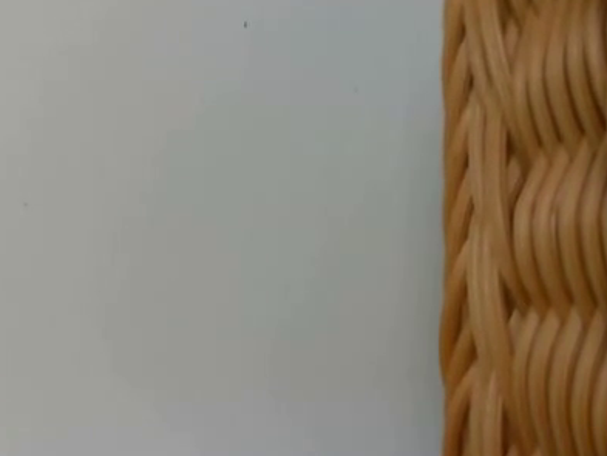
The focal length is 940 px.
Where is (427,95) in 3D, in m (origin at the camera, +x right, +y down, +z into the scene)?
(0.035, -0.037, 0.271)

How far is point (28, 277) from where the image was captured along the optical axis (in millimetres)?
217

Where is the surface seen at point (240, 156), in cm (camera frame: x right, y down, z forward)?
(-1.6, -1.8, 24.5)

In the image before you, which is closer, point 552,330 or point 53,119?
point 552,330

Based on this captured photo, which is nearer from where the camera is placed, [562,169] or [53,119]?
[562,169]

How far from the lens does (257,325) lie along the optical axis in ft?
0.799

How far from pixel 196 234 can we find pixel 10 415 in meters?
0.063

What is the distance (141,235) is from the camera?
23.1 cm

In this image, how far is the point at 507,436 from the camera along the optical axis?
0.497 feet

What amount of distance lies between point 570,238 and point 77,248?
5.07 inches

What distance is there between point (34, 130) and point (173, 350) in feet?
0.203

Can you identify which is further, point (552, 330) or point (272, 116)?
point (272, 116)

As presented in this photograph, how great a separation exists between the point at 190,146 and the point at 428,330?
0.275ft

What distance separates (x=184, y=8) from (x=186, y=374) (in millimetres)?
91

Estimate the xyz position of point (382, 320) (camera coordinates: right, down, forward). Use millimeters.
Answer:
(22, 25, 259)

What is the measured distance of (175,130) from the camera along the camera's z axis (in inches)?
9.34

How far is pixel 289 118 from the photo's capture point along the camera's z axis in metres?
0.252

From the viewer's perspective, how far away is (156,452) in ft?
0.750

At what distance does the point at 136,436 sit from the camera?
22.7cm

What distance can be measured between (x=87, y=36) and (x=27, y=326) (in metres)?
0.070

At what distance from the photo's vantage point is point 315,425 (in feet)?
0.815
